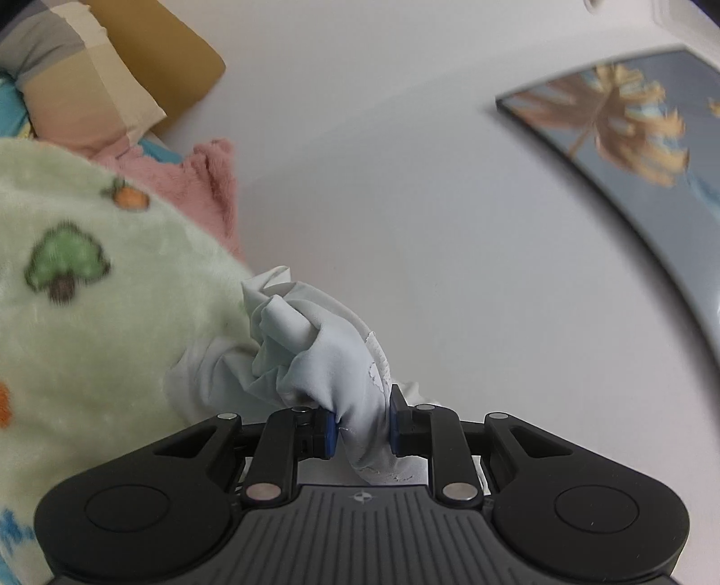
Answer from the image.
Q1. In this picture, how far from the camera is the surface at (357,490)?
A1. approx. 0.062 m

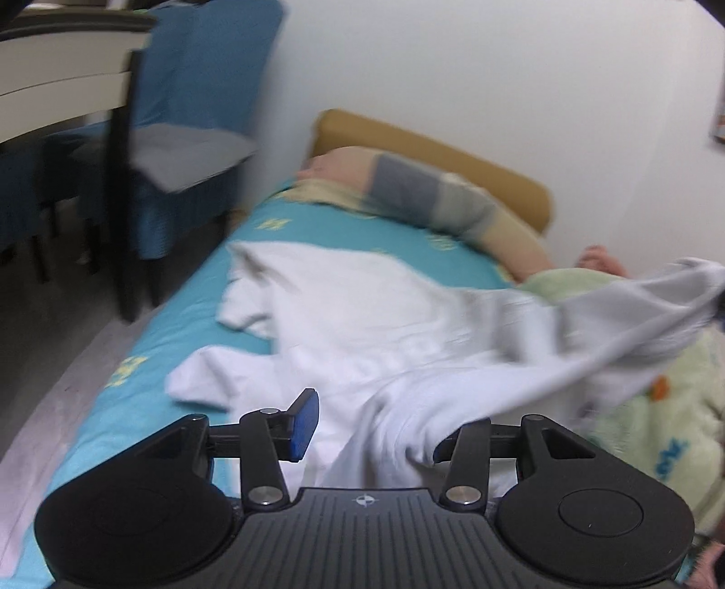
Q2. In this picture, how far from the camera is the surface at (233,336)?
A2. approx. 0.328 m

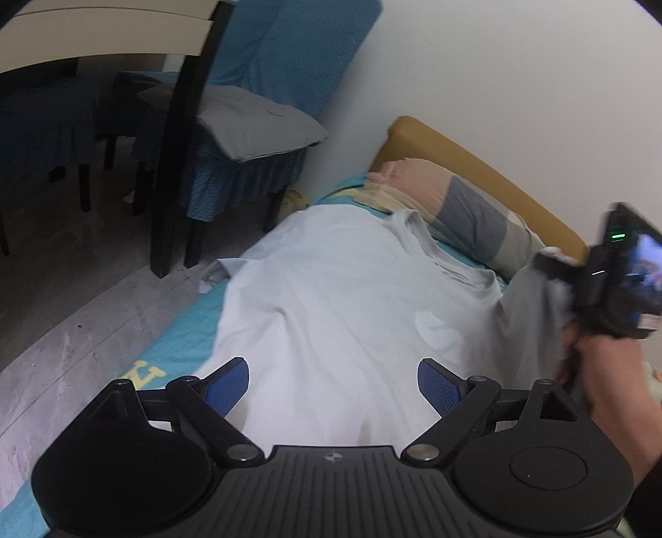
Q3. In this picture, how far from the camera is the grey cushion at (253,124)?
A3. approx. 0.605 m

